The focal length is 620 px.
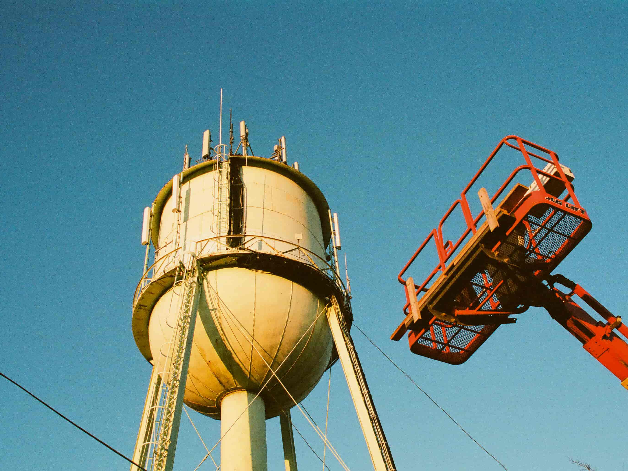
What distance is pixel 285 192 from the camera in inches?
596

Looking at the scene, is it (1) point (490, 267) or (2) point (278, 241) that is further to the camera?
(2) point (278, 241)

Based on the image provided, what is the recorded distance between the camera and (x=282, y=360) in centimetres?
1306

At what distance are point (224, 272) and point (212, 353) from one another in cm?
172

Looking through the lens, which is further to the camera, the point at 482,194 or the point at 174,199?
the point at 174,199

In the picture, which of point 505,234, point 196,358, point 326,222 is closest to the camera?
point 505,234

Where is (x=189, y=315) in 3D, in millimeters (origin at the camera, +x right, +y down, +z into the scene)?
(-2413, 1559, 12028)

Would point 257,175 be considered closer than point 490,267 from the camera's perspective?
No

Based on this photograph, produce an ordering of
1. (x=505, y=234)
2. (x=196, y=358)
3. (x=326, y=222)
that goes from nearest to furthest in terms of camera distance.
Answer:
(x=505, y=234)
(x=196, y=358)
(x=326, y=222)

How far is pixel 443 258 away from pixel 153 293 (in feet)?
21.3

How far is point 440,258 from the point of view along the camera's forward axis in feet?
36.3

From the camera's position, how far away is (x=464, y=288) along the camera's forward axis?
35.4 ft

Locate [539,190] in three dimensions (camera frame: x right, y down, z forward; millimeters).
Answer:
(3573, -721, 9781)

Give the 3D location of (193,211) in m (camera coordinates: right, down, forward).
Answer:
(-2.84, -0.56, 14.58)

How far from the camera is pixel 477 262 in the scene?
1024cm

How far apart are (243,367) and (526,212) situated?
6.64 m

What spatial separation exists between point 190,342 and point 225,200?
12.2 feet

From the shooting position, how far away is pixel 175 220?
14835mm

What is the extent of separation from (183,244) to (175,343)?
9.04 ft

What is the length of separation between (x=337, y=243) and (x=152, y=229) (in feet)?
15.6

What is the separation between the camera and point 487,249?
9993 millimetres

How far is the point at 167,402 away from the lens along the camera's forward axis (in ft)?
36.0

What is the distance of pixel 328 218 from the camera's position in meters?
16.7
